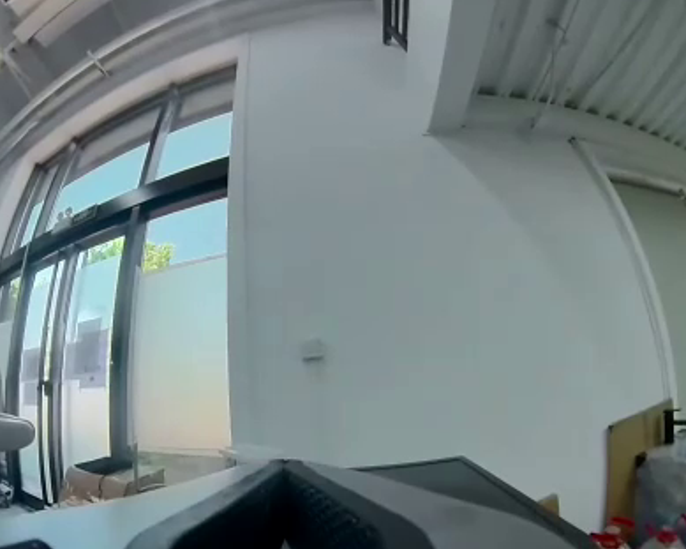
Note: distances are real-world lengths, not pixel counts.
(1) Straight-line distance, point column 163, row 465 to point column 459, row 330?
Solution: 1.7 m
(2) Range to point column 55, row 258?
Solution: 1.8 m
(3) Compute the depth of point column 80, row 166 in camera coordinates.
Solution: 2.5 m
